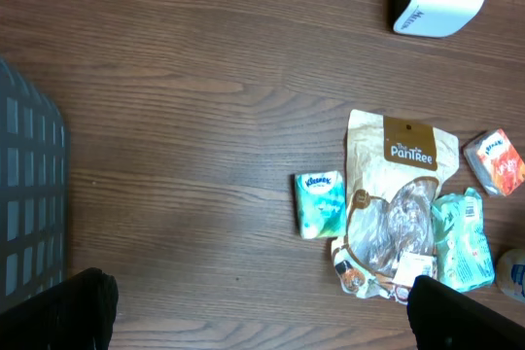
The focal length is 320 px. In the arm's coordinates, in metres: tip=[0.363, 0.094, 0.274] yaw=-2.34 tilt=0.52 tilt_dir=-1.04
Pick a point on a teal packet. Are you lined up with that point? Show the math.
Teal packet: pixel (466, 272)
Spot straight below the gripper: (221, 214)
Error right in the image ≈ 0.299 m
Error up in the image ≈ -0.071 m
Image right, in the arm's axes = (cos(yaw), sin(yaw)) = (cos(-2.34), sin(-2.34)) = (-0.696, -0.718)
Image up, in the arm's axes = (-sin(yaw), cos(yaw)) = (0.718, -0.696)
Move = error right × image right + error up × image up = 0.299 × (-0.696, -0.718) + (-0.071) × (0.718, -0.696) = (-0.259, -0.165) m
Goal = tip + move = (0.363, 0.094) + (-0.259, -0.165) = (0.104, -0.071) m
Length of the move = √((-0.259)² + (-0.165)²) = 0.307 m
Lined up (within 0.02 m)? 0.307 ≥ 0.02, so no
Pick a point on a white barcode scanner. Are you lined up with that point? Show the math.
White barcode scanner: pixel (434, 18)
Spot straight below the gripper: (221, 214)
Error right in the image ≈ 0.251 m
Error up in the image ≈ 0.239 m
Image right, in the arm's axes = (cos(yaw), sin(yaw)) = (cos(-2.34), sin(-2.34)) = (-0.696, -0.718)
Image up, in the arm's axes = (-sin(yaw), cos(yaw)) = (0.718, -0.696)
Move = error right × image right + error up × image up = 0.251 × (-0.696, -0.718) + 0.239 × (0.718, -0.696) = (-0.003, -0.347) m
Goal = tip + move = (0.363, 0.094) + (-0.003, -0.347) = (0.360, -0.253) m
Length of the move = √((-0.003)² + (-0.347)²) = 0.347 m
Lined up (within 0.02 m)? 0.347 ≥ 0.02, so no
